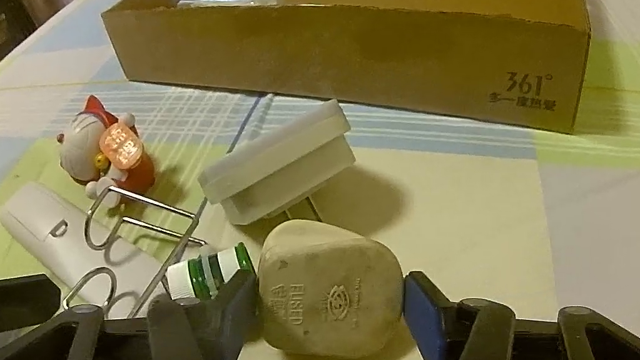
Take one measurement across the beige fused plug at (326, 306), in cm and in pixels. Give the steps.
Real span ~ 4.1 cm
Edge pixels: (322, 357), (335, 226)
Span in pixels = sqrt((335 - 322)**2 + (357 - 226)**2) = 132 px
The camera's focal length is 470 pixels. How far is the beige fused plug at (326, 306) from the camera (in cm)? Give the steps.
Depth = focal length * real span / span in pixels = 470 * 4.1 / 132 = 14.6 cm
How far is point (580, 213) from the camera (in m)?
0.20
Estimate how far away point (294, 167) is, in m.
0.18
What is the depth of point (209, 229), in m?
0.23
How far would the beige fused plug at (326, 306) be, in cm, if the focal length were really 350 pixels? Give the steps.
Depth = focal length * real span / span in pixels = 350 * 4.1 / 132 = 10.9 cm
